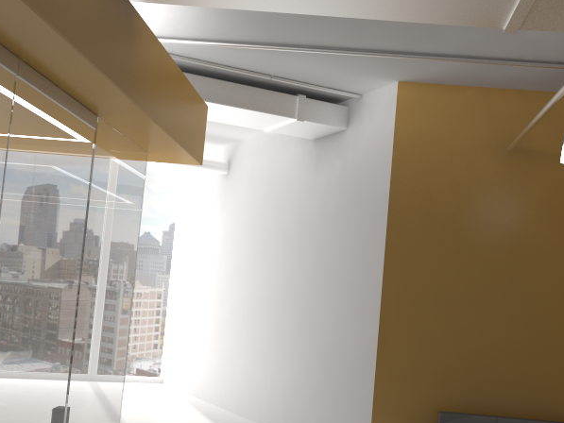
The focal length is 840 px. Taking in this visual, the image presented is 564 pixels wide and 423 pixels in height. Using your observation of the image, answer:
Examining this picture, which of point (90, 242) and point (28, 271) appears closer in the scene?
point (28, 271)

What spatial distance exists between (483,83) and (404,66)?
3.40 feet

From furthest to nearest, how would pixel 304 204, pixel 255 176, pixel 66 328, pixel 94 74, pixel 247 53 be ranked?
pixel 255 176 → pixel 304 204 → pixel 247 53 → pixel 66 328 → pixel 94 74

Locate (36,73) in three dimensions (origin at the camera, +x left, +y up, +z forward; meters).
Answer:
(1.75, 0.99, 6.08)

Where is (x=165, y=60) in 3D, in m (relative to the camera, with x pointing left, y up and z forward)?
(1.05, 1.37, 7.70)

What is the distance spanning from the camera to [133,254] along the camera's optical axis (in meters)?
8.92

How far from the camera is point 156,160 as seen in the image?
31.7ft

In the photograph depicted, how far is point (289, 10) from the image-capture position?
6.51m

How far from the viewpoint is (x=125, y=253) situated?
8.61m

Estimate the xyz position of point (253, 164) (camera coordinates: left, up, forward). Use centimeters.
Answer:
(46, 76, 1371)

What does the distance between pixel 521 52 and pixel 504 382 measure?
12.0ft

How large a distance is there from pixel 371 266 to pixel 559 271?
84.6 inches

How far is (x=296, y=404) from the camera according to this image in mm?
11216

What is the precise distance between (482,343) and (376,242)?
1681 mm

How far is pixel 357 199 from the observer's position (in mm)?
10394

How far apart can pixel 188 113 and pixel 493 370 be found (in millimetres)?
4436

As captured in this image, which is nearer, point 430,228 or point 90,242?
point 90,242

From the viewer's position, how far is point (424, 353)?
9475mm

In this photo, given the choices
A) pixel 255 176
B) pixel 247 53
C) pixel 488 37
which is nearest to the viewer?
pixel 488 37

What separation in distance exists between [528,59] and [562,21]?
254cm

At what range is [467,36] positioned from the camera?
26.6 ft

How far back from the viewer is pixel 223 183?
14.9 metres
